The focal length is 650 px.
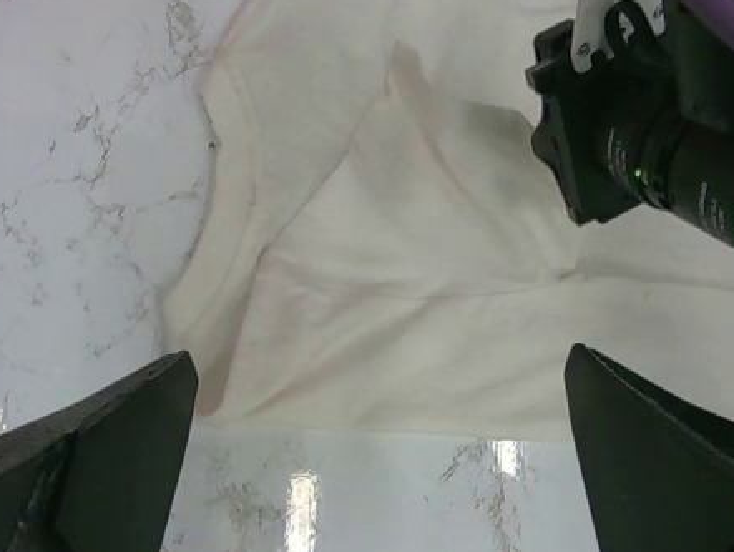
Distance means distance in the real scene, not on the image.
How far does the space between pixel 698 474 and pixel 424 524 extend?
1.069ft

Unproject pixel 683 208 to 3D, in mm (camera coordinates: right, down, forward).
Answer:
(125, -27, 254)

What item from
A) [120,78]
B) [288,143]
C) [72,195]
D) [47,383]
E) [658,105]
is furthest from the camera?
[288,143]

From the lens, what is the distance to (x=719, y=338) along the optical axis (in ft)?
1.713

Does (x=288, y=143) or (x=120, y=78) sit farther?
(x=288, y=143)

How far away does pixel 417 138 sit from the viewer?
448 mm

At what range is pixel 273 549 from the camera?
34.9cm

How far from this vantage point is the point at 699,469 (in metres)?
0.085

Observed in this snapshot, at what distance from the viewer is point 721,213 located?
233mm

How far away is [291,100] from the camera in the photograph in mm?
417

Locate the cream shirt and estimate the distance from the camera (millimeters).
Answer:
[392,250], 420 millimeters

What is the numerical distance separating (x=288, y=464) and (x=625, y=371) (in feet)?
0.885

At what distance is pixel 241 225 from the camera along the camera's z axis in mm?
384

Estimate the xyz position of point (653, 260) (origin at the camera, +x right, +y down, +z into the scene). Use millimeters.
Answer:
(228, -13, 511)

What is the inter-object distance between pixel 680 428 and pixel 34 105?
36.4cm

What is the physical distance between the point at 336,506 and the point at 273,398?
0.072 metres

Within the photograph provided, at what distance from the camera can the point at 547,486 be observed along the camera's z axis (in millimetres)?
425

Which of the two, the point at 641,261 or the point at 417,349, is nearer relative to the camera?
the point at 417,349
